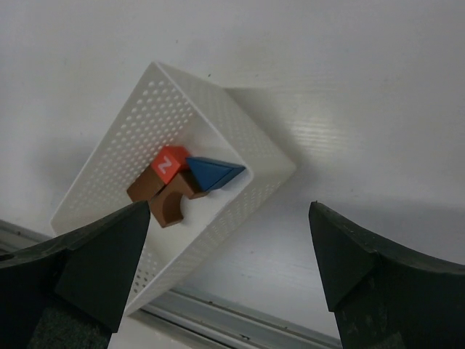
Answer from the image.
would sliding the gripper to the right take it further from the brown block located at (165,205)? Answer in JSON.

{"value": true}

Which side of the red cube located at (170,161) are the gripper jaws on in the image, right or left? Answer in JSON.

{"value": "right"}

